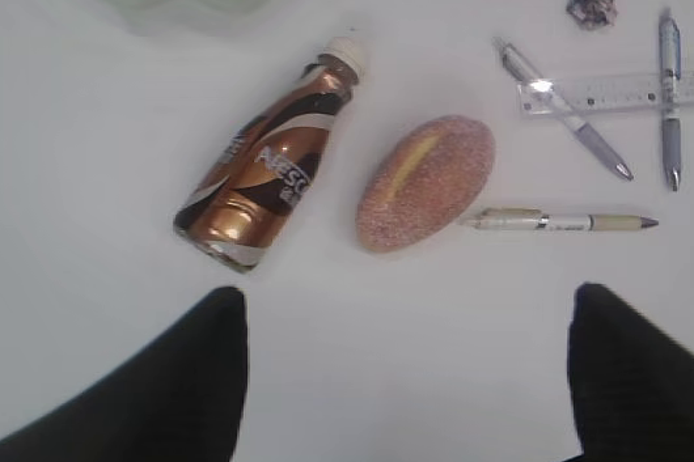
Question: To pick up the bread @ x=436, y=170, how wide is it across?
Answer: 5.7 cm

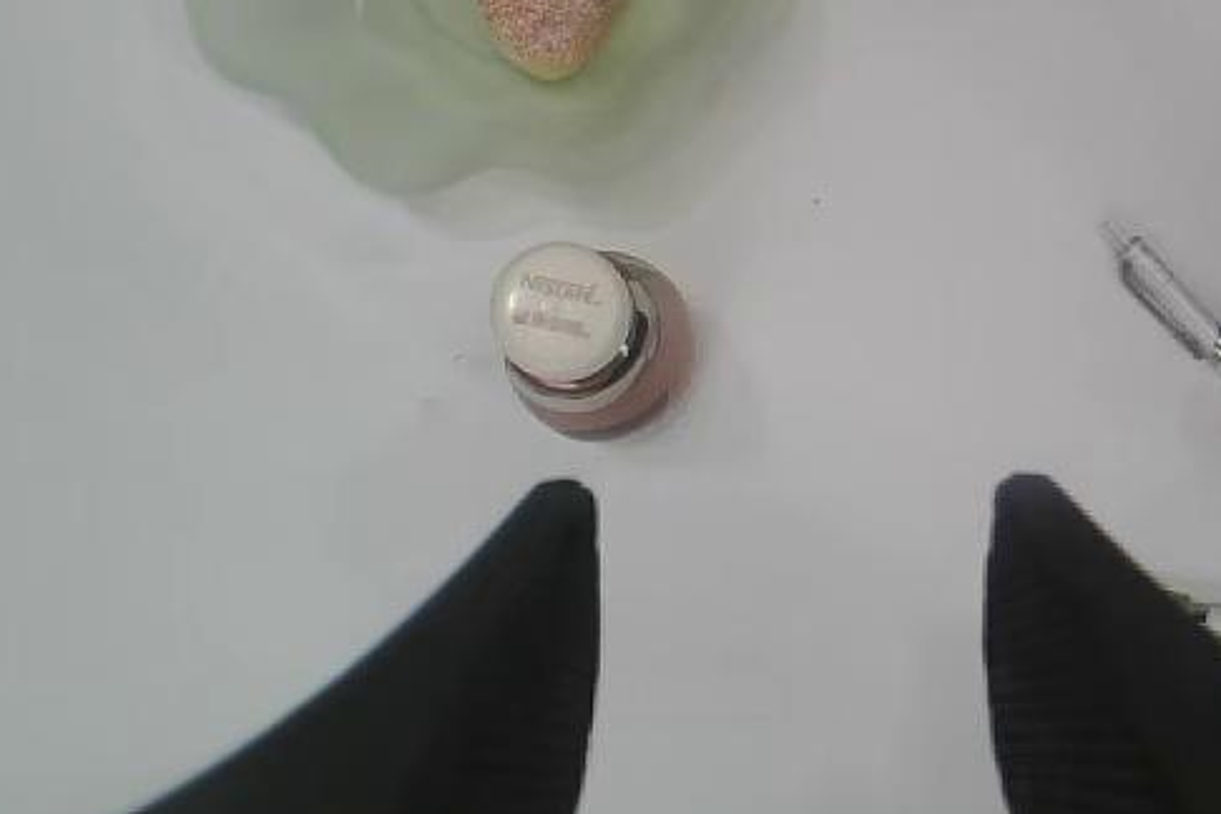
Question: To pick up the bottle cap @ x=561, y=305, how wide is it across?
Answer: 3.2 cm

